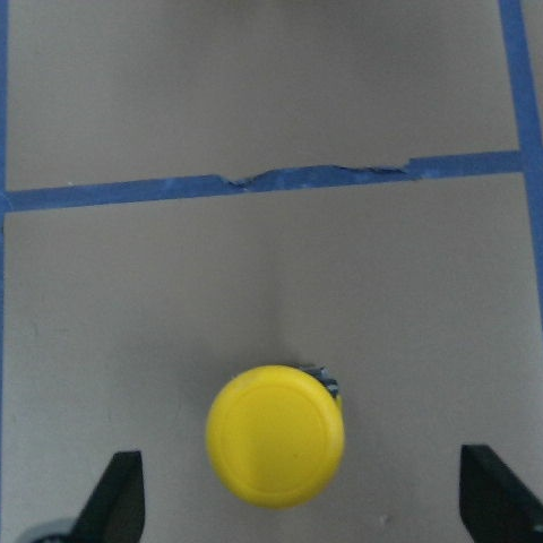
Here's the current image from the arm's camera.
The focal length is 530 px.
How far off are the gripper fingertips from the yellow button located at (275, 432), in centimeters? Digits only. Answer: 1.4
